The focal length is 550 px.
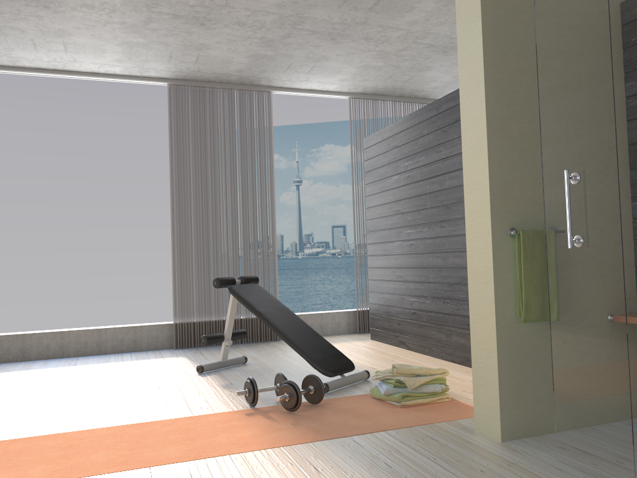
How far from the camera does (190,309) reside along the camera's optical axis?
5.70 meters

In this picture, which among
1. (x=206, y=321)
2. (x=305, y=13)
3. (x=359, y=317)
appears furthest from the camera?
(x=359, y=317)

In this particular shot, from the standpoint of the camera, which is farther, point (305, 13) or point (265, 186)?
point (265, 186)

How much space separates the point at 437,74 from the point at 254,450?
4.54 meters

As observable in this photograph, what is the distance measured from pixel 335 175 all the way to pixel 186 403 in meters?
32.6

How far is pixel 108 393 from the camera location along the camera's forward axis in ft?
12.4

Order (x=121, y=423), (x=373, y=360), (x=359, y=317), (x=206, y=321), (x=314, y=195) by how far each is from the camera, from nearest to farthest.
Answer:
(x=121, y=423) < (x=373, y=360) < (x=206, y=321) < (x=359, y=317) < (x=314, y=195)

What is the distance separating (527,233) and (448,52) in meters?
3.18

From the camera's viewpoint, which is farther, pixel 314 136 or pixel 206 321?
pixel 314 136

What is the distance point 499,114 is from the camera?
259 cm

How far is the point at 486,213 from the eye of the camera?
257 cm

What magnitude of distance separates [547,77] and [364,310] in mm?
4413

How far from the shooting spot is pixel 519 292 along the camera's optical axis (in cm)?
255

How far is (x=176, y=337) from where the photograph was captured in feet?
18.4

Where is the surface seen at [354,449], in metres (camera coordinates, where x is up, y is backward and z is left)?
(-0.95, -2.48, -0.16)

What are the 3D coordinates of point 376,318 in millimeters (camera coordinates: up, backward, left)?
(-826, -5703, -595)

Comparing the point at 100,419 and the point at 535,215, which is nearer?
the point at 535,215

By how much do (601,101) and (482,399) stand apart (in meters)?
1.44

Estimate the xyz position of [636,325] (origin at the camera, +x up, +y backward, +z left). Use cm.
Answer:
(-29, -187, -108)

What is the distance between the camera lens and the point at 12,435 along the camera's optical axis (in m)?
2.86

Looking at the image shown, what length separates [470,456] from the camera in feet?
7.69

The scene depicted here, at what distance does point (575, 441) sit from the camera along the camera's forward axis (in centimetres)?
213

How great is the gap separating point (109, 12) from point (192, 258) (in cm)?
249
